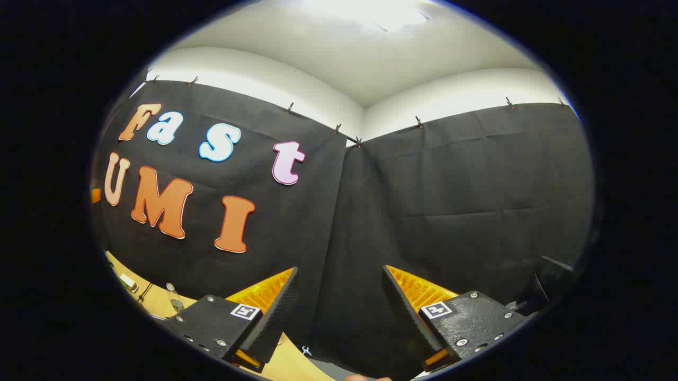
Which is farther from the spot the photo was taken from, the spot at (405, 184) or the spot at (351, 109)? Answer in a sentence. The spot at (351, 109) lies farther out.
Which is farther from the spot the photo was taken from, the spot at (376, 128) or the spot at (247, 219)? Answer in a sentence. The spot at (376, 128) lies farther out.
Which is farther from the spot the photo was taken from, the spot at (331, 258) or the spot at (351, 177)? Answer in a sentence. The spot at (351, 177) lies farther out.
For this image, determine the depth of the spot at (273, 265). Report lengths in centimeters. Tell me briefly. Roughly 77.1 centimeters from the viewpoint.
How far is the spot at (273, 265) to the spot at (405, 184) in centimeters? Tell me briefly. Around 87.6 centimeters.
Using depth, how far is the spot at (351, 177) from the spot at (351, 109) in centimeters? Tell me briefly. Looks like 178.3 centimeters.
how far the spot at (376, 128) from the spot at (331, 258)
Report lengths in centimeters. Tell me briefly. Somewhere around 194.8 centimeters.
